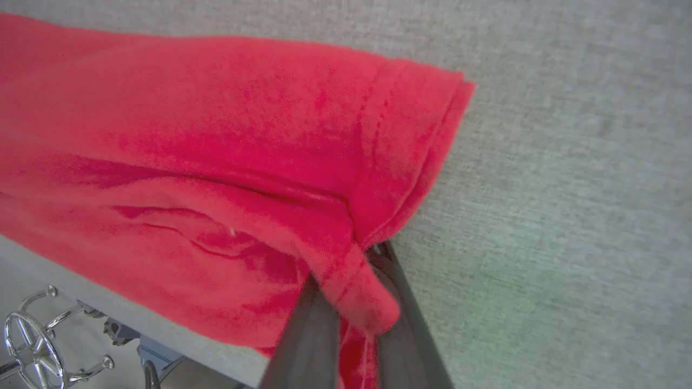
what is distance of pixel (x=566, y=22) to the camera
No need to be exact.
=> The depth is 7 cm.
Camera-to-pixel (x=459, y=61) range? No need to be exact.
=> Approximately 8 cm.
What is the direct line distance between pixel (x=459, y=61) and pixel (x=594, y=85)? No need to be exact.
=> I get 4 cm.
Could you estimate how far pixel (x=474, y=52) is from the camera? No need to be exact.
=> Roughly 8 cm from the viewpoint.
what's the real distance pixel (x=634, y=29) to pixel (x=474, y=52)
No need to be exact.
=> The distance is about 4 cm.
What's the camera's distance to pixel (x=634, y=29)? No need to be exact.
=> Approximately 7 cm.
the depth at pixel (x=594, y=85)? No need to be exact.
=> The camera is 8 cm from pixel (x=594, y=85).
